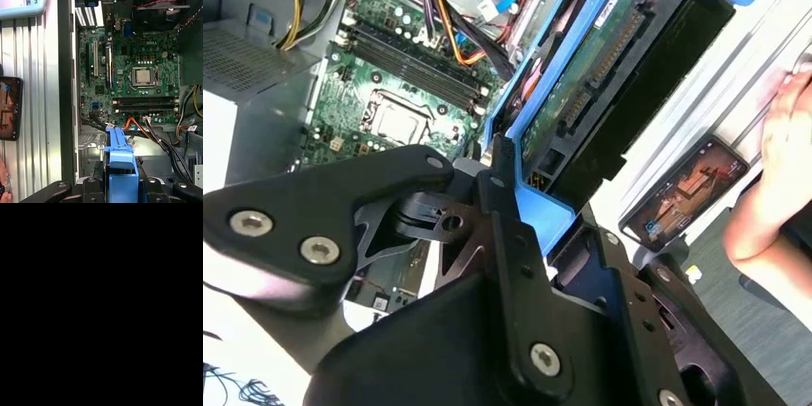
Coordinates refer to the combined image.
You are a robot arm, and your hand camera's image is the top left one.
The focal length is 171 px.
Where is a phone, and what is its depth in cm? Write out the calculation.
Location: (6, 108)
Edges: (3, 140), (7, 76)
Size in the image = sqrt((7 - 3)^2 + (140 - 76)^2) = 64 px
Physical size: about 16.7 cm
Distance = focal length * physical size / size in the image = 171 * 16.7 / 64 = 44.6 cm
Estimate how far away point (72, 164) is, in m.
0.270
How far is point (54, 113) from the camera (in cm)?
44.6
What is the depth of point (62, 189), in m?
0.100
